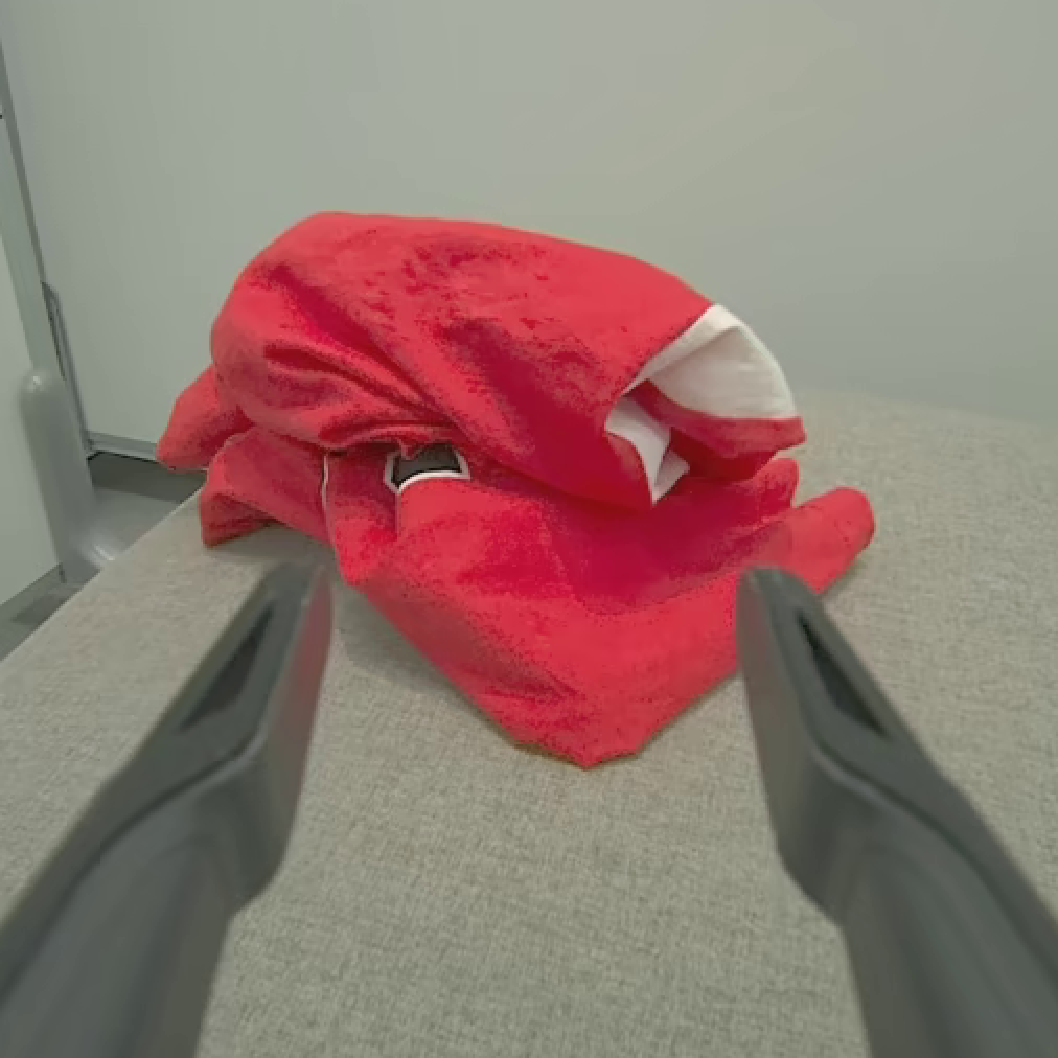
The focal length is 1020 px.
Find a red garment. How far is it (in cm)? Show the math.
Pixel: (553, 548)
Endpoints: (408, 638), (645, 265)
Size in pixels = sqrt((645 - 408)^2 + (638 - 265)^2) = 442 px
True size: about 12.3 cm
Distance from the camera = focal length * true size / size in pixels = 1020 * 12.3 / 442 = 28.4 cm
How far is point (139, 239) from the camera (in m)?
0.913
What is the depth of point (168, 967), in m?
0.069
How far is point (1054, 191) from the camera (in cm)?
67.4
